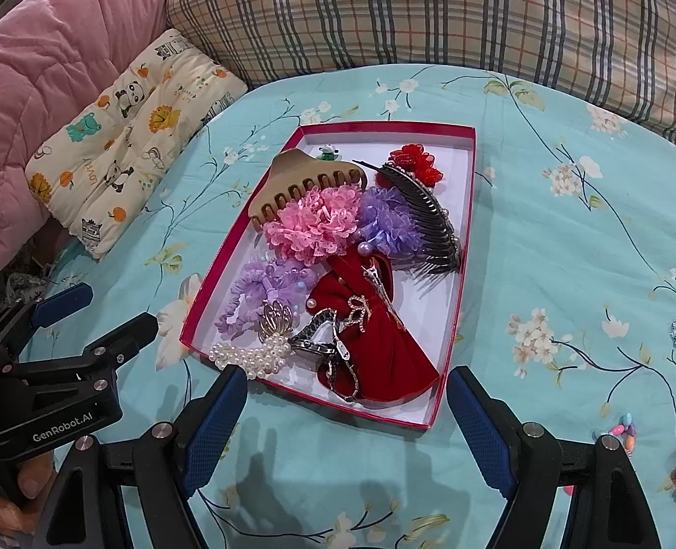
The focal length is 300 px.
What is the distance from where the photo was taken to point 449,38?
0.29 m

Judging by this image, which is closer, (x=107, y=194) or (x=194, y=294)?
(x=194, y=294)

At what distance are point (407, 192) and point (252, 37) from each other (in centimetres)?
44.7

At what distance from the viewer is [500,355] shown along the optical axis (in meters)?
0.18

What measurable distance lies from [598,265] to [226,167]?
1.488 ft

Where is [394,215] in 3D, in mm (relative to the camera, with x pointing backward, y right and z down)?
(-221, 42, -45)

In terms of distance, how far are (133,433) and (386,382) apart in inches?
9.32

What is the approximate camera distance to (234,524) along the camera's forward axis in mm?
147

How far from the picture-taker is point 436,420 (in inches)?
6.79

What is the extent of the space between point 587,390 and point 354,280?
0.20 metres

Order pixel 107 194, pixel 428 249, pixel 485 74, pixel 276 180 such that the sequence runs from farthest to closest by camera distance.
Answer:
pixel 107 194
pixel 485 74
pixel 276 180
pixel 428 249

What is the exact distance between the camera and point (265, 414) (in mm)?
199

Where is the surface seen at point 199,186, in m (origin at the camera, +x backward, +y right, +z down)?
(-0.388, -0.198, -0.127)

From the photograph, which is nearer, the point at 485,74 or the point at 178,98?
the point at 485,74

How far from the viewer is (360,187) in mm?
276

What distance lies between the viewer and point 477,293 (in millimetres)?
212

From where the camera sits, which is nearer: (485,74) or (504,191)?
(504,191)

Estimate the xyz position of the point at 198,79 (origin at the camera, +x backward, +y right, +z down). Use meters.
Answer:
(-0.437, -0.264, -0.371)

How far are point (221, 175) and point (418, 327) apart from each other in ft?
1.08

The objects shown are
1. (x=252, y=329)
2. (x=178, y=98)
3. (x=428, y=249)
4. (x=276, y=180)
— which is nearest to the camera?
(x=428, y=249)

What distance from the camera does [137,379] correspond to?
9.37 inches

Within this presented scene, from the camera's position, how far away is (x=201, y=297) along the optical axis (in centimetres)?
25.2

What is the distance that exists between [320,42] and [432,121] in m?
0.25
